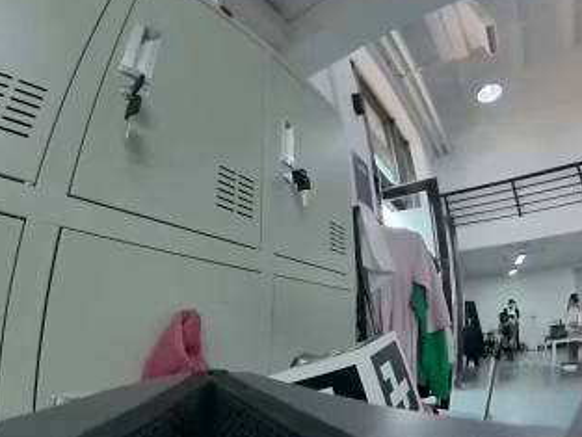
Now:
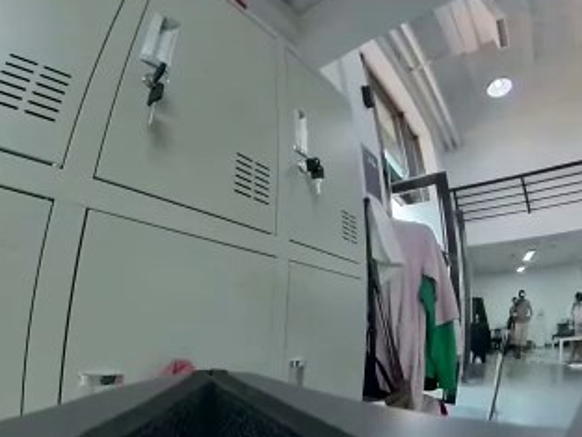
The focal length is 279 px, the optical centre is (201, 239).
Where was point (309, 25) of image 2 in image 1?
[299, 33]
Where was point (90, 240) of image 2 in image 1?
[63, 260]
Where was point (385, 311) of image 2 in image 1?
[376, 319]
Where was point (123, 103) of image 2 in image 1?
[100, 116]
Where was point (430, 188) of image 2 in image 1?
[421, 194]
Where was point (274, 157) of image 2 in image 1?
[259, 169]
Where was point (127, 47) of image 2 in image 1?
[106, 58]
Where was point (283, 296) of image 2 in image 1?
[267, 311]
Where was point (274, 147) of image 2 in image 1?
[259, 159]
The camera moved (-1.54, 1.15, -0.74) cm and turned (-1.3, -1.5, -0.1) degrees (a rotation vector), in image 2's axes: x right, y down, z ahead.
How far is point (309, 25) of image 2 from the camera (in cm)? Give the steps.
Match in image 1: (299, 33)
Lens distortion: too large to triangulate
Depth ≈ 123.6 cm
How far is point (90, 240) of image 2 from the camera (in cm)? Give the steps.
Match in image 1: (63, 260)
Lens distortion: too large to triangulate
Depth ≈ 24.7 cm
